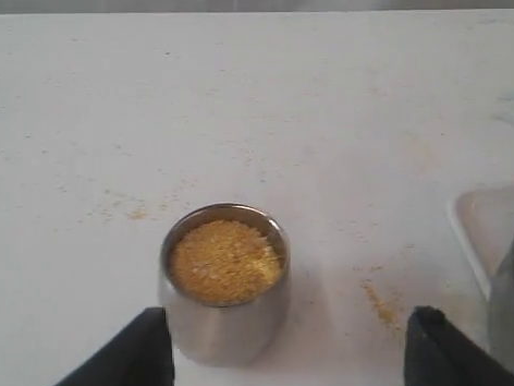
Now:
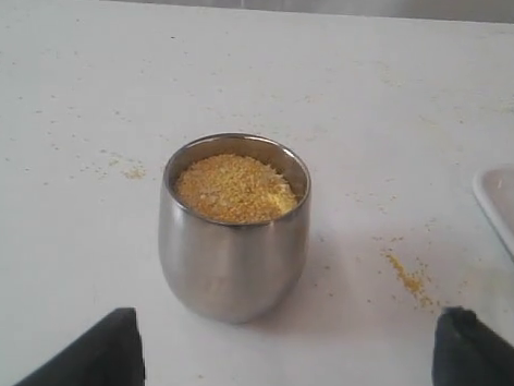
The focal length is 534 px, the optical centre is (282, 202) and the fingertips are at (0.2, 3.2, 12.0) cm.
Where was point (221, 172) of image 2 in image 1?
[212, 243]
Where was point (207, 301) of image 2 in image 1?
[202, 356]
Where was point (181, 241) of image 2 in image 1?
[176, 314]
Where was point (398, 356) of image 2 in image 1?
out of view
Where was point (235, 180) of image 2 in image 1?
[224, 250]
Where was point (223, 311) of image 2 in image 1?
[217, 364]
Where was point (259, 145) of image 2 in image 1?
[245, 213]
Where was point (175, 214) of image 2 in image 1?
[171, 292]
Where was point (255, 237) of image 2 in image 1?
[240, 312]
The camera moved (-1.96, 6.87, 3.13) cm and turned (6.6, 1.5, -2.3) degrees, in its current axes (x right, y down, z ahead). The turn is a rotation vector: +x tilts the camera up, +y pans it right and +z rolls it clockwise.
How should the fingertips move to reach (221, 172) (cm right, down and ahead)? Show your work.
In image 1: (212, 243)
Lens distortion: small
Without the rotation = (212, 243) rotated by (-6.6, -1.5, 2.3) degrees = (194, 303)
Parallax in y = 303 - 172 = 131 px
Pixels from centre = 303 - 202 = 101 px
Depth = (focal length × move down - pixels from centre × move ahead) / parallax = (534 × 6.87 - 101 × 3.13) / 131 = (3668.58 - 316.13) / 131 = 3352.45 / 131 = 25.6 cm
Right of the camera = (x - centre x) × depth / focal length = (221 - 282) × 25.6 / 534 = -2.9 cm
Down from the camera = (y - centre y) × depth / focal length = (172 - 202) × 25.6 / 534 = -1.4 cm
From the fingertips = (right, down, depth) - fingertips = (-2.9, -1.4, 25.6) - (0.2, 3.2, 12.0) = (-3.1, -4.6, 13.6) cm
Would the fingertips close on that exact spot? no
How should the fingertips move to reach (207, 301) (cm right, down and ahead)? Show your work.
In image 1: (202, 356)
Lens distortion: small
Without the rotation = (202, 356) rotated by (-6.6, -1.5, 2.3) degrees = (176, 422)
Parallax in y = 422 - 301 = 121 px
Pixels from centre = 422 - 202 = 220 px
Depth = (focal length × move down - pixels from centre × move ahead) / parallax = (534 × 6.87 - 220 × 3.13) / 121 = (3668.58 - 688.6) / 121 = 2979.98 / 121 = 24.6 cm
Right of the camera = (x - centre x) × depth / focal length = (207 - 282) × 24.6 / 534 = -3.5 cm
Down from the camera = (y - centre y) × depth / focal length = (301 - 202) × 24.6 / 534 = 4.6 cm
From the fingertips = (right, down, depth) - fingertips = (-3.5, 4.6, 24.6) - (0.2, 3.2, 12.0) = (-3.7, 1.4, 12.6) cm
Would the fingertips close on that exact spot? no
